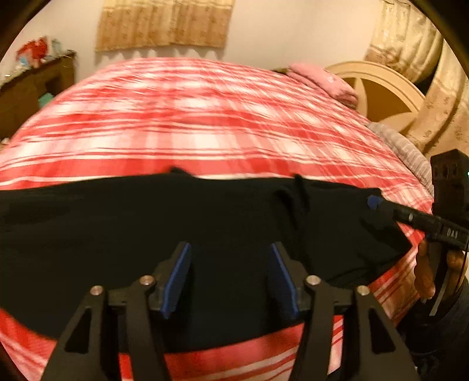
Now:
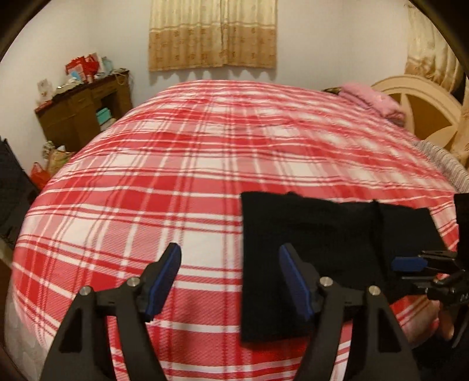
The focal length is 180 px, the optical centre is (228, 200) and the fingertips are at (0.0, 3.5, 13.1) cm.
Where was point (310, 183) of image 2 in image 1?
[212, 157]
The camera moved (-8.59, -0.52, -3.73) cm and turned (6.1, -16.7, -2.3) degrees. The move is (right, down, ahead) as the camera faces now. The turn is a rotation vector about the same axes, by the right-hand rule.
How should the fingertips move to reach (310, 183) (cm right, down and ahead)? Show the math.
Same point in image 1: (212, 157)
Lens distortion: too large to triangulate
Estimated depth ≈ 27.5 cm
Right of the camera ≈ 13.6 cm
Down from the camera ≈ -2.7 cm
From the fingertips = (right, down, depth) - fingertips = (13.6, -2.7, 27.5) - (0.0, 3.5, 13.1) = (13.6, -6.2, 14.4) cm
Between the fingers? no
